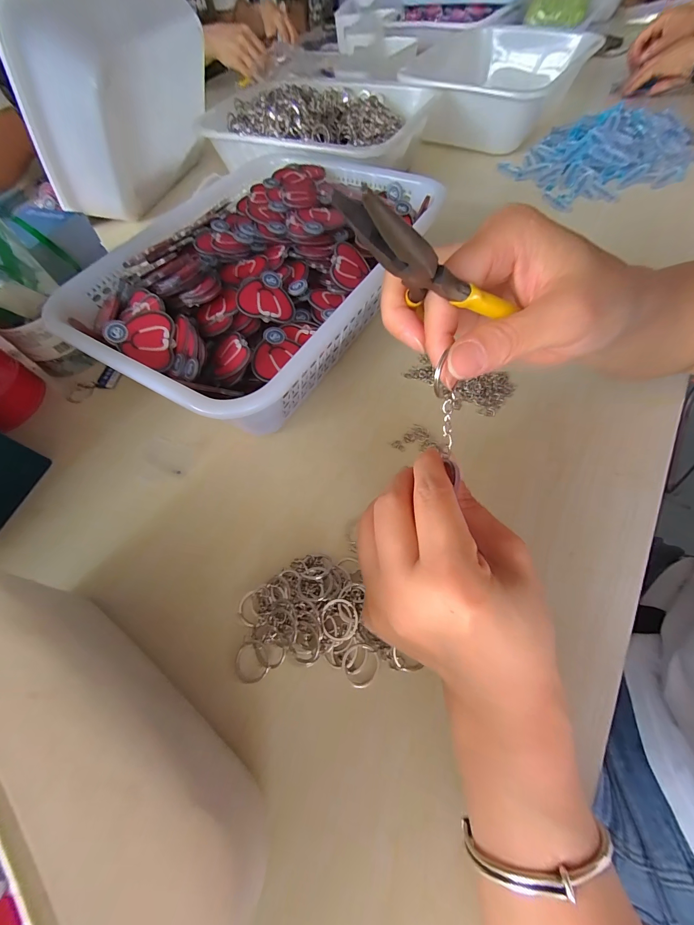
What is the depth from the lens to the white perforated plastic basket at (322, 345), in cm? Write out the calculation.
Opposite edges: (43, 317), (443, 189)
Real size across the view ≈ 45.0 cm
Apparent size = √((443 - 43)² + (317 - 189)²) = 420 px
Focal length ≈ 320 px
Distance = focal length · real size / apparent size = 320 · 45.0 / 420 = 34.3 cm
